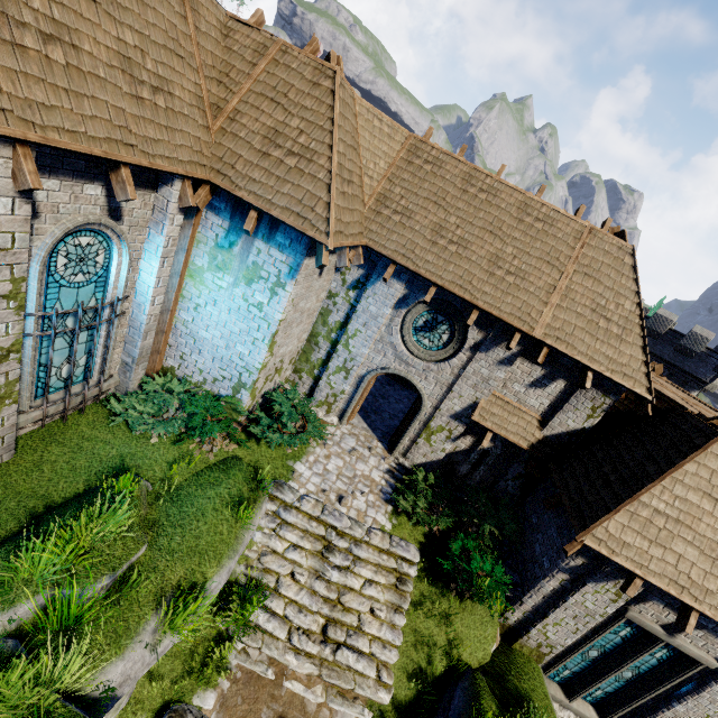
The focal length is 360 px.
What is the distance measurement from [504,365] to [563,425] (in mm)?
2551

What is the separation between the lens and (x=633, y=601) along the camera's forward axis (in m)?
8.76

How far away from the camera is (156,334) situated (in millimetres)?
9656

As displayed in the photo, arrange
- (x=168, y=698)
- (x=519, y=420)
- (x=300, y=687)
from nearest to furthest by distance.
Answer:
1. (x=168, y=698)
2. (x=300, y=687)
3. (x=519, y=420)

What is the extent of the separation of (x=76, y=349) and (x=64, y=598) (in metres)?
4.35

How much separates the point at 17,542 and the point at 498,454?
1153cm

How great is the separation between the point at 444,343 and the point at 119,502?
9028 mm

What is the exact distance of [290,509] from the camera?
9.51 metres

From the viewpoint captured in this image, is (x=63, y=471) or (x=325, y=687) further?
(x=325, y=687)

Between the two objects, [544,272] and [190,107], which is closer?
[190,107]

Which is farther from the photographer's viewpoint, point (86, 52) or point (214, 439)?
point (214, 439)

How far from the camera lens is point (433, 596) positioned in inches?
381

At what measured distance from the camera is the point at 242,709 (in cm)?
716

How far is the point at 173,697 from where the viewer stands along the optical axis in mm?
6930

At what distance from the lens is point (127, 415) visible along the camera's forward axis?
859cm

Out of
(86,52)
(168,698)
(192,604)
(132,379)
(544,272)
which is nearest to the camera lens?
(86,52)

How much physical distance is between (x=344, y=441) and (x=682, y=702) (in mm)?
10889

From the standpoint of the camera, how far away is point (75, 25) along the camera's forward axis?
5.05 meters

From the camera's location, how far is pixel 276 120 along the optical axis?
794cm

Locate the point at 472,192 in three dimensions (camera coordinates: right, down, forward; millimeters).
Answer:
(3326, -4865, 10484)

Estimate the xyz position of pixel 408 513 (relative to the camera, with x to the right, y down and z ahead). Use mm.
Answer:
(1506, 4653, 10828)

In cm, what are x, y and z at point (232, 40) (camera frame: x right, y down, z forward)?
(-289, -730, 823)

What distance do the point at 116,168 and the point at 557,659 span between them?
50.3ft
